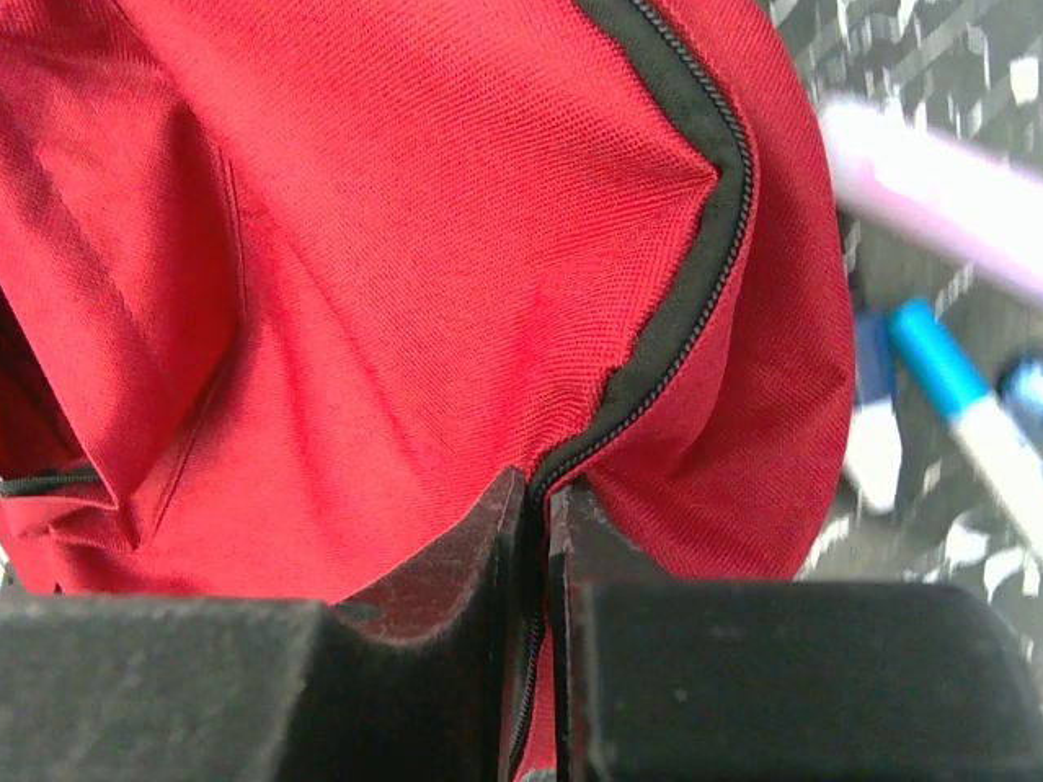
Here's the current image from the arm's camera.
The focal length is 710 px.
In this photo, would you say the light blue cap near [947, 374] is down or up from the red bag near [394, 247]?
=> Down
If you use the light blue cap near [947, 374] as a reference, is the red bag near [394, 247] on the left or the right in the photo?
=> Left
